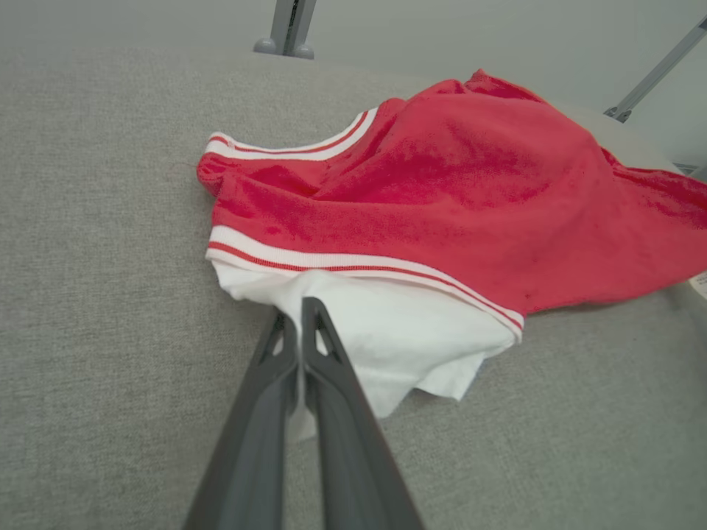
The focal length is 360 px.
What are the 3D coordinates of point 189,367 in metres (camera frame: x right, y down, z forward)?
(-0.069, 0.043, 0.143)

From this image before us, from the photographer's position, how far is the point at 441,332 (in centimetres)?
15.9

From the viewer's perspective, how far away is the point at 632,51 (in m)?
0.935

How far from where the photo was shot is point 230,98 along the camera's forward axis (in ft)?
0.868

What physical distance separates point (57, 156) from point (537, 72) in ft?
3.288

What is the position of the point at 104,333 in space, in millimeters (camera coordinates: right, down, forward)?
(-104, 28, 137)

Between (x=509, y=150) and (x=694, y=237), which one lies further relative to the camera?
(x=694, y=237)

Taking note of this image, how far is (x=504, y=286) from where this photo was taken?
21.5 cm

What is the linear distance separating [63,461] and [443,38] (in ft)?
2.831

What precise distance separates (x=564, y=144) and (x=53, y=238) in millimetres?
312

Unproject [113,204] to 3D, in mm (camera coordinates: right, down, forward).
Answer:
(-123, -32, 173)

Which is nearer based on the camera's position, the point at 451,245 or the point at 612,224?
the point at 451,245

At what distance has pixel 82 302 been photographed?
14.0cm

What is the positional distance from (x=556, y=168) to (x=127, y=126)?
0.276 meters

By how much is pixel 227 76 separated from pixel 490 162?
0.214 meters

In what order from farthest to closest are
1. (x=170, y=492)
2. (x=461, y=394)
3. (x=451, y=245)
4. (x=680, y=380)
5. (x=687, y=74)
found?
(x=687, y=74), (x=680, y=380), (x=451, y=245), (x=461, y=394), (x=170, y=492)

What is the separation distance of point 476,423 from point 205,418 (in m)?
0.131

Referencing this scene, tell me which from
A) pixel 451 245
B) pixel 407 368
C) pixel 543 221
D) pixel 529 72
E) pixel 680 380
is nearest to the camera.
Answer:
pixel 407 368

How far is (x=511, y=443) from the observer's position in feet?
0.615

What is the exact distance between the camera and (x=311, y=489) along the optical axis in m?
0.139

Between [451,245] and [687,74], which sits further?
[687,74]

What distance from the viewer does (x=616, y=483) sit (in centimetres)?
20.1

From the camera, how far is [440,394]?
0.564ft
